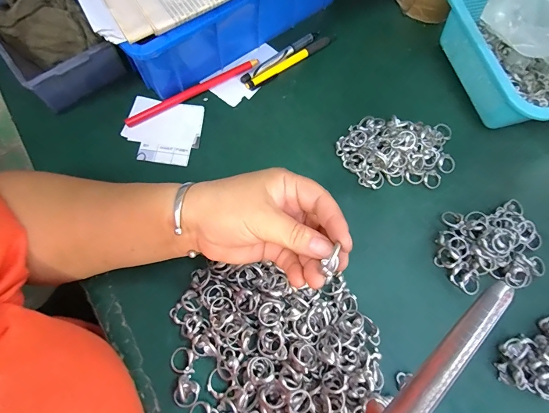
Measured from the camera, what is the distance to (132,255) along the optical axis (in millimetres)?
251

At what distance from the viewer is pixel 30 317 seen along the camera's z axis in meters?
0.210

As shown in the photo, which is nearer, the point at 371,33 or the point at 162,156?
the point at 162,156

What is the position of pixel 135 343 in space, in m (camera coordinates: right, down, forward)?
(-0.125, 0.123, 0.282)

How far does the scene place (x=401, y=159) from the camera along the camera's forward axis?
336mm

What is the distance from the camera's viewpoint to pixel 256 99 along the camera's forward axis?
1.221 feet

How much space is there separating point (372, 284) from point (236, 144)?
208 mm

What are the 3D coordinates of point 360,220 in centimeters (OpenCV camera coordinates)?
(9.1, 1.5, 33.3)

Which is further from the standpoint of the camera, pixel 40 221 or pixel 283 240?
pixel 40 221

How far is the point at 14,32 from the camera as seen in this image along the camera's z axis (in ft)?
1.071

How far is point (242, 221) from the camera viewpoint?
0.685 feet

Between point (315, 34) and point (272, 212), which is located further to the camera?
point (315, 34)

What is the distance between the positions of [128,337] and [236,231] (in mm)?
163

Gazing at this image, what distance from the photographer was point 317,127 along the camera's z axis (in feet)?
1.214

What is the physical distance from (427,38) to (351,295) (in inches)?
13.86

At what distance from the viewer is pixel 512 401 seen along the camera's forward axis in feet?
0.957

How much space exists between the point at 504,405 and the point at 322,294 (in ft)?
0.639

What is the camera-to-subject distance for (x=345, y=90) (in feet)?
1.283

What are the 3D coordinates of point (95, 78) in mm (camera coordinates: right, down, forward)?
(-193, -138, 340)

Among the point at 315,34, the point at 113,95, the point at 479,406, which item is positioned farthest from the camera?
the point at 315,34

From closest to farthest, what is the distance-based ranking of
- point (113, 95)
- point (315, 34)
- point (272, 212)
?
1. point (272, 212)
2. point (113, 95)
3. point (315, 34)

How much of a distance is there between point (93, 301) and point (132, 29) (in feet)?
0.806

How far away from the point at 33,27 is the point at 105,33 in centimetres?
11.8
